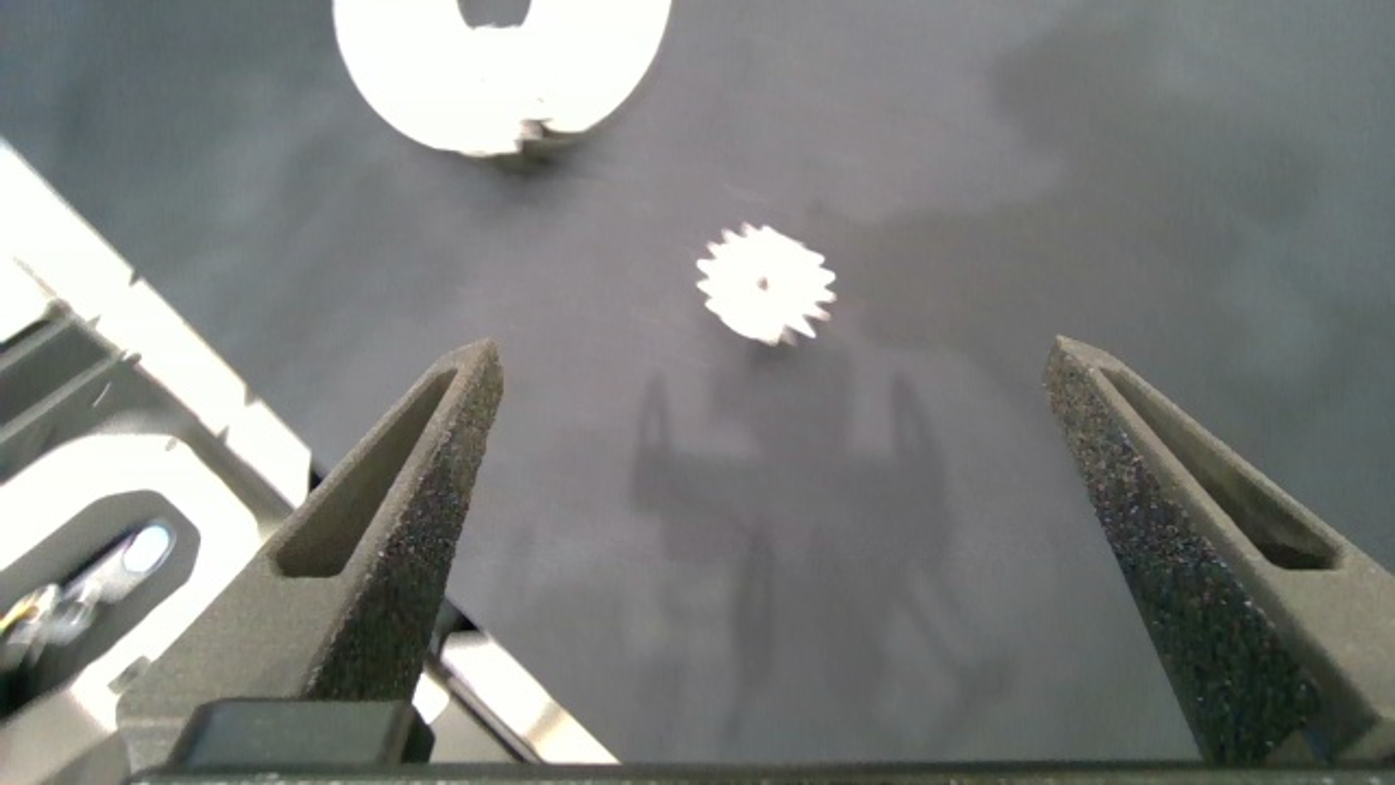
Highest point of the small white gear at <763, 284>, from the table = 2.7 cm
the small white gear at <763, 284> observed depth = 27.4 cm
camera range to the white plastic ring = 30.7 cm
